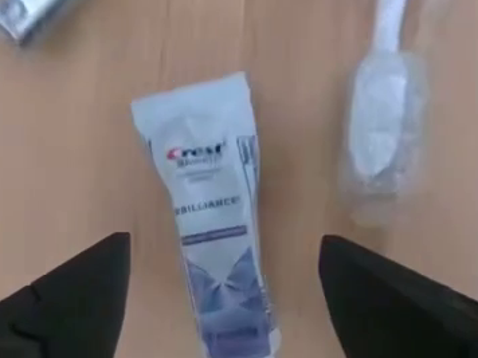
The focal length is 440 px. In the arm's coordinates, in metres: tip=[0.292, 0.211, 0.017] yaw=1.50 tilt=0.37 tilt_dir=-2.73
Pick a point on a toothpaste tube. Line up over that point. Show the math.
Toothpaste tube: at (214, 250)
Spot straight below the gripper: (236, 244)
Offset right in the picture ~ -0.006 m
Offset up in the picture ~ -0.001 m
Picture right, in the arm's axes = (cos(yaw), sin(yaw)) = (cos(1.50), sin(1.50)) = (0.071, 0.997)
Picture up, in the arm's axes = (-sin(yaw), cos(yaw)) = (-0.997, 0.071)
Move = offset right * picture right + offset up * picture up = -0.006 * (0.071, 0.997) + (-0.001) * (-0.997, 0.071) = (0.001, -0.006) m
Goal = tip + move = (0.292, 0.211) + (0.001, -0.006) = (0.293, 0.205) m
Distance to move = sqrt(0.001**2 + (-0.006)**2) = 0.006 m
Already lined up (within 0.02 m)? 0.006 < 0.02, so yes
